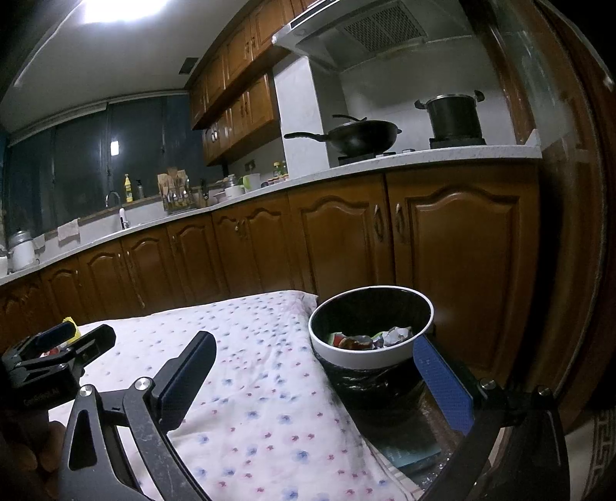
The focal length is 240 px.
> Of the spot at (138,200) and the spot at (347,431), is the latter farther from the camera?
No.
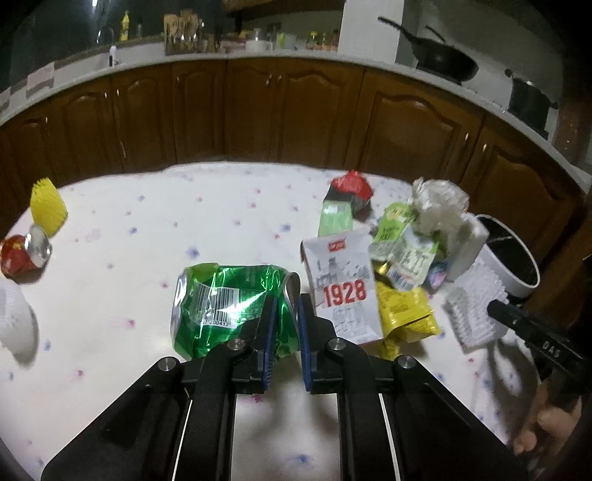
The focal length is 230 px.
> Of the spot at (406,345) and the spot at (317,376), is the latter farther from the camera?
No.
